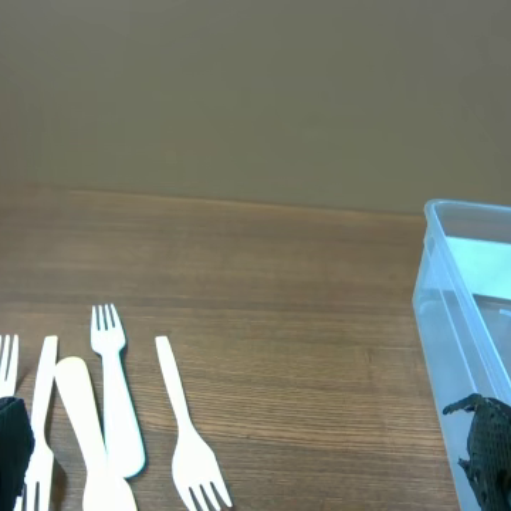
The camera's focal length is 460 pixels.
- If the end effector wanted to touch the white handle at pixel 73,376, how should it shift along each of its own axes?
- left 0.125 metres / down 0.145 metres / forward 0.181 metres
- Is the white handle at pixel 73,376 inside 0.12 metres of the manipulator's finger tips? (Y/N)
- N
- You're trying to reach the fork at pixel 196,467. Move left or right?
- left
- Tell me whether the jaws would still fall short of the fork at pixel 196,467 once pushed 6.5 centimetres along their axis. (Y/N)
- Y
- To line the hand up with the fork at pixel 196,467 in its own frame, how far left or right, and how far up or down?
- left 0.032 metres / down 0.158 metres
